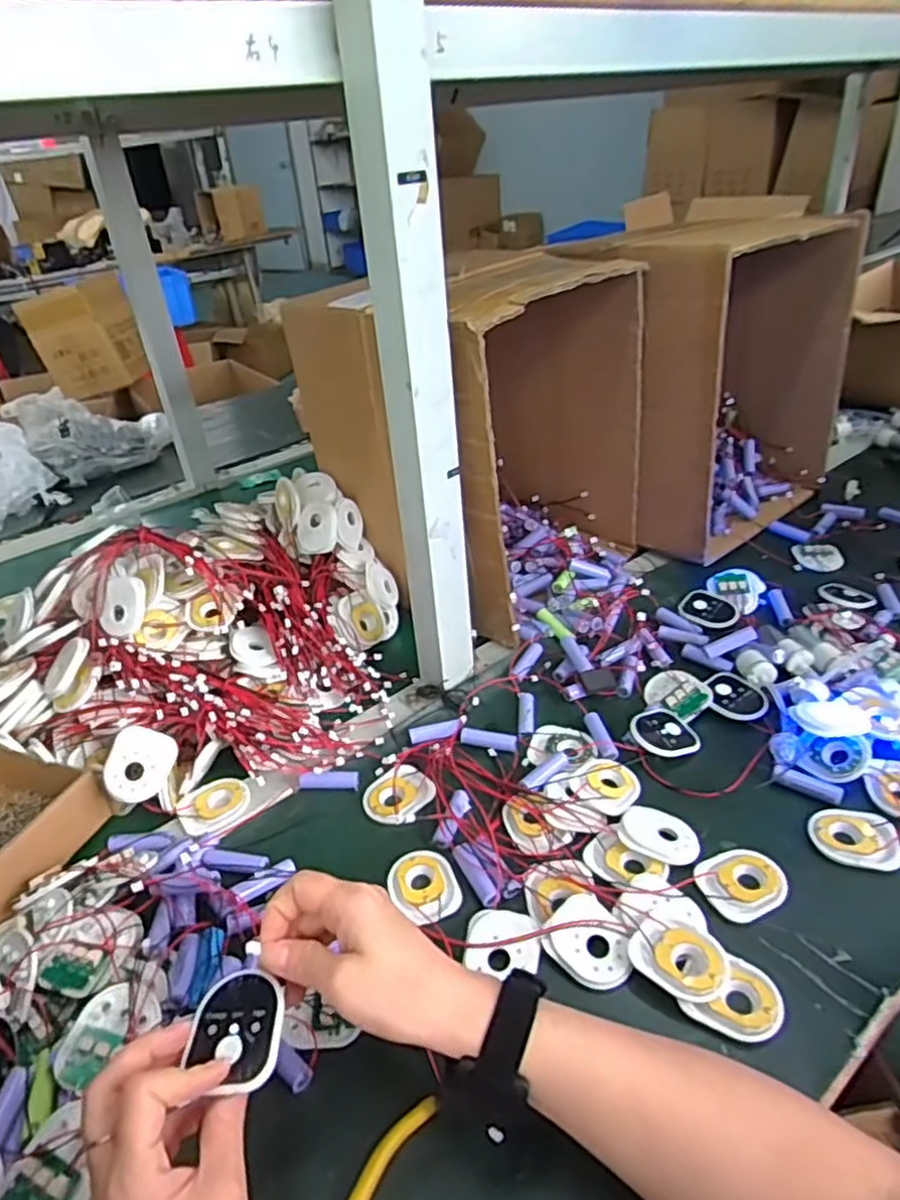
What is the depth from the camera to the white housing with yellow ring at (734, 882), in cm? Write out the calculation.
Edge pixels: (694, 884), (789, 884)
Actual size across the view ≈ 6.7 cm
Apparent size = 789 − 694 = 95 px
Focal length ≈ 710 px
Distance = focal length × actual size / apparent size = 710 × 6.7 / 95 = 50.1 cm
